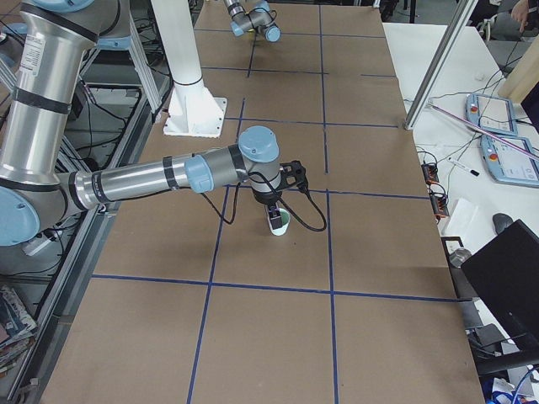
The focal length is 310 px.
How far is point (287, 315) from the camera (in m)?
0.966
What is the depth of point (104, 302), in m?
0.988
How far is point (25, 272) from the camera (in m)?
1.801
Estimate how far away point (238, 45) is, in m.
1.864
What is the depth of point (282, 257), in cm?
107.6
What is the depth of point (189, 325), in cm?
94.9
